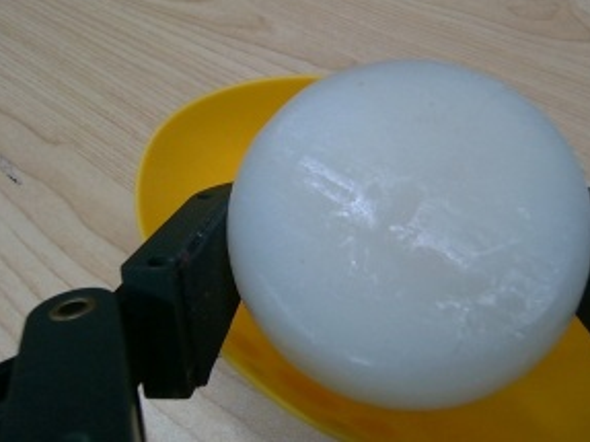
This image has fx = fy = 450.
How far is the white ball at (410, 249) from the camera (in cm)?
7.8
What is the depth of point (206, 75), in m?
0.193
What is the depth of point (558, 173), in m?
0.076
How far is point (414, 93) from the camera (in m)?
0.080
